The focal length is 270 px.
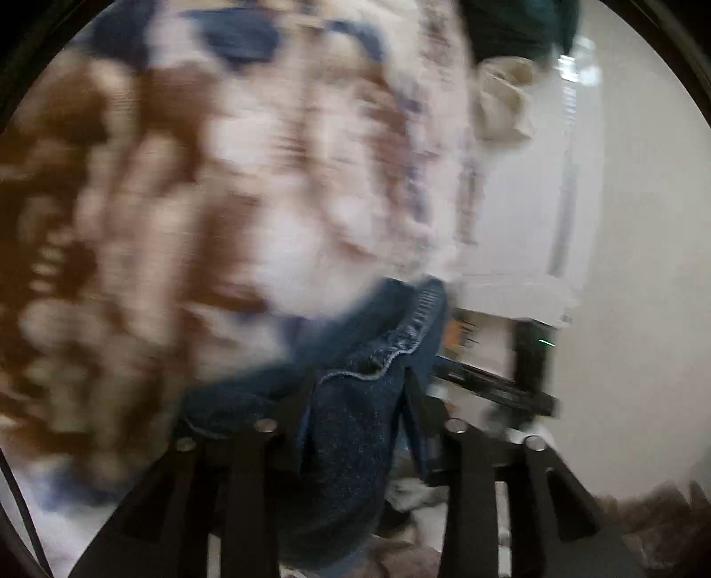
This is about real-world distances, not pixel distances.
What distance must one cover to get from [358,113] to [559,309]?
3.210 feet

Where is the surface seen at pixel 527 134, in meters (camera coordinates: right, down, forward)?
(0.528, -0.515, 0.602)

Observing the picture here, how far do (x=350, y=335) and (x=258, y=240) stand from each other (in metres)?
0.079

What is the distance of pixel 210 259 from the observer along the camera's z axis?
8.3cm

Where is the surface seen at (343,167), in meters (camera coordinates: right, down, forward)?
(-0.007, -0.072, 0.135)

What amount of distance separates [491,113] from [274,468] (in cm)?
74.0

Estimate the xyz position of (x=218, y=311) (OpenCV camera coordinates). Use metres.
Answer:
(-0.051, 0.004, 0.092)

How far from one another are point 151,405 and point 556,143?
101.6cm

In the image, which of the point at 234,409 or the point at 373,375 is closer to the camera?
the point at 234,409

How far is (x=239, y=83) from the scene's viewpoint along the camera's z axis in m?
0.069

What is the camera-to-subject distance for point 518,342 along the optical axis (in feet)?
0.970

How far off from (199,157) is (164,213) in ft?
0.068

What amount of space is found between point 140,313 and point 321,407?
0.072 meters

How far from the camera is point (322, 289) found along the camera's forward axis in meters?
0.142

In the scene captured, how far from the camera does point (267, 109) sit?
0.273ft

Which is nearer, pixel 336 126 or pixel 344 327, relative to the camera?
pixel 336 126

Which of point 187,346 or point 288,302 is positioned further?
point 288,302

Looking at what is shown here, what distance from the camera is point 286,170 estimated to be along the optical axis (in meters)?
0.103

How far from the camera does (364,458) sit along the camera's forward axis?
0.294 feet

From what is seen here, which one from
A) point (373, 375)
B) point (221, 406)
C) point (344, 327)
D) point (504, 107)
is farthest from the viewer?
point (504, 107)

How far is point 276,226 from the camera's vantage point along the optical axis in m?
0.107

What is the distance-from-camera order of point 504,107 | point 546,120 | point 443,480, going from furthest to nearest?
1. point 546,120
2. point 504,107
3. point 443,480

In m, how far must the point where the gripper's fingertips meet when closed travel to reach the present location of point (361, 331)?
0.036

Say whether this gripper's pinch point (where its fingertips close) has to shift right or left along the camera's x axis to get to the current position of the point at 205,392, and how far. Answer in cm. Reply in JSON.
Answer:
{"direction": "left", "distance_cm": 5.8}

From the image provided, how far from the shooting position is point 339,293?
15.5cm

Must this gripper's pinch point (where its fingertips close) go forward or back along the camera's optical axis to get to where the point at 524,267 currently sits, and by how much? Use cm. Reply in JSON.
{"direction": "forward", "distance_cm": 66.4}

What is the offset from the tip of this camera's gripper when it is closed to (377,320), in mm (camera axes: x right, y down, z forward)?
(13, -22, 41)
